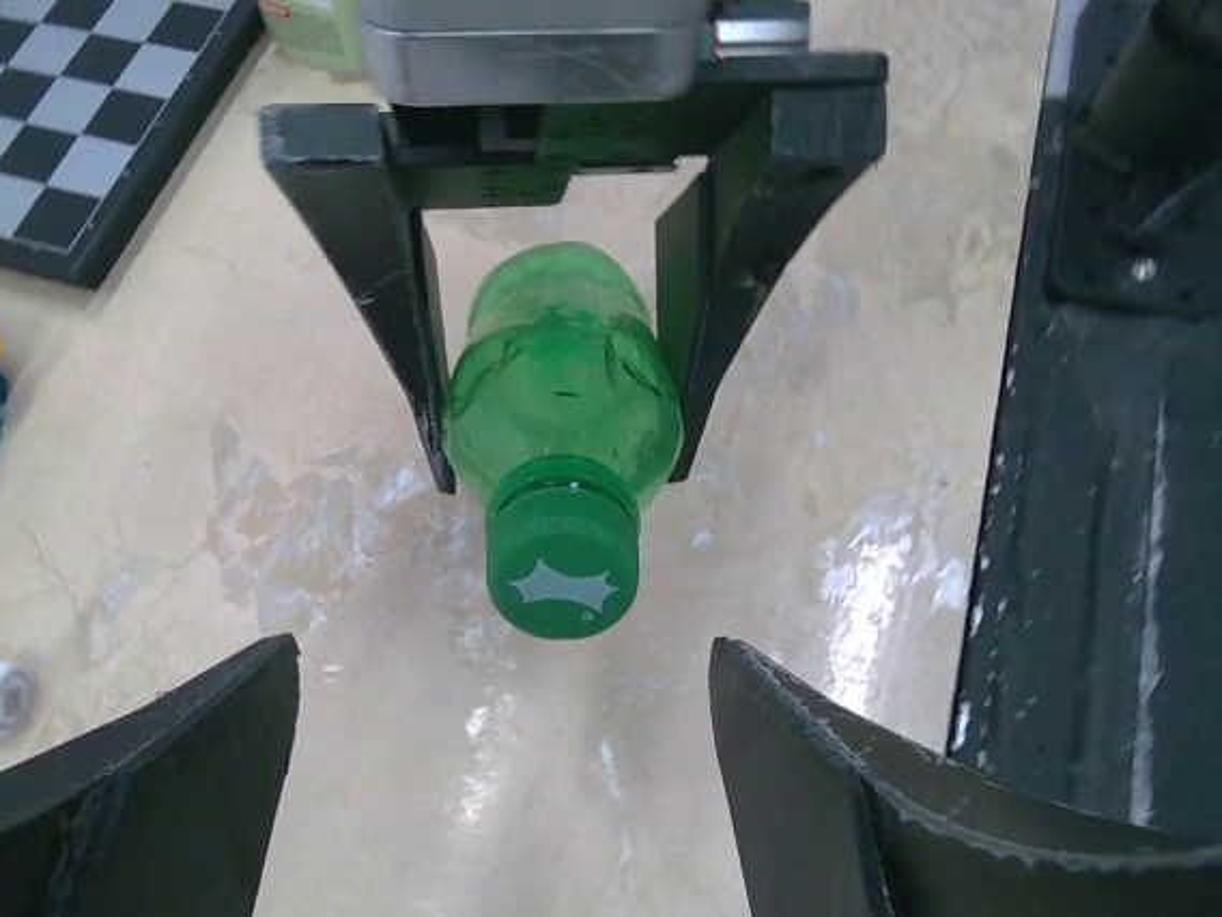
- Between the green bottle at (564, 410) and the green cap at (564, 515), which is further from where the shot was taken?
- the green bottle
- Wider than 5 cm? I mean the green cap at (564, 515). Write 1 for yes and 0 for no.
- 0
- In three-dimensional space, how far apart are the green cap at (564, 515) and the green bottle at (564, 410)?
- 39 mm
